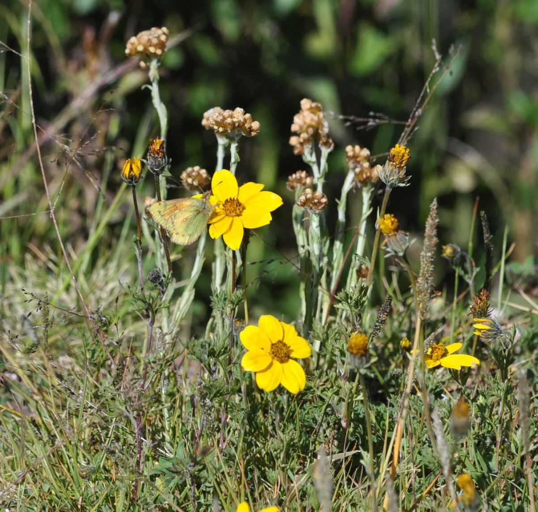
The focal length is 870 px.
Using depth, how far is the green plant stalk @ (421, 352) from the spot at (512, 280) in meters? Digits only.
0.261

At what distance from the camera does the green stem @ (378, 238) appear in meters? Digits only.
0.445

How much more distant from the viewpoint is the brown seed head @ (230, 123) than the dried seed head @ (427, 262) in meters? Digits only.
0.074

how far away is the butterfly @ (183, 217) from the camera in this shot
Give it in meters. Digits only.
0.468

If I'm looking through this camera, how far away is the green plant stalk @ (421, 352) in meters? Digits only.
0.411

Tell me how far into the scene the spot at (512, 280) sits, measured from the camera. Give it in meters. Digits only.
0.647

